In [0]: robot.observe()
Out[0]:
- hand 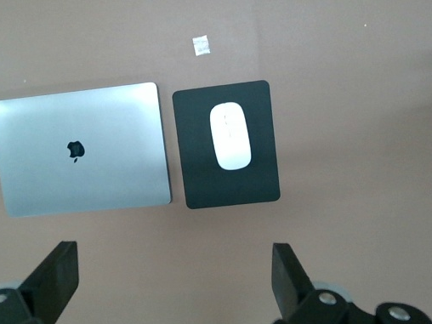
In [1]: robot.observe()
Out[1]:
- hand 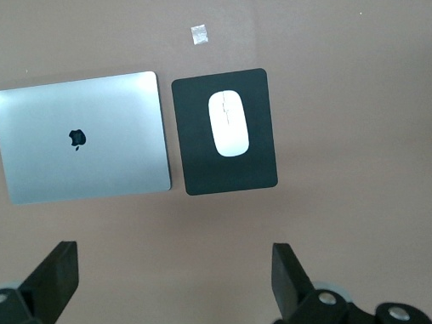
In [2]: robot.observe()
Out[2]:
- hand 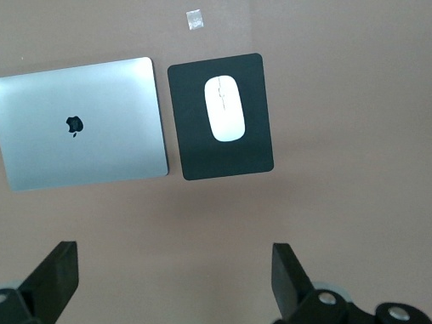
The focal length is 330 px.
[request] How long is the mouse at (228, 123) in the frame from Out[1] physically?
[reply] Approximately 11.4 centimeters
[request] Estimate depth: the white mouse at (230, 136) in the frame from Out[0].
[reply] Approximately 56.2 centimeters
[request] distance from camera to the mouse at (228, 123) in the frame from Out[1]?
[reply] Approximately 57.3 centimeters
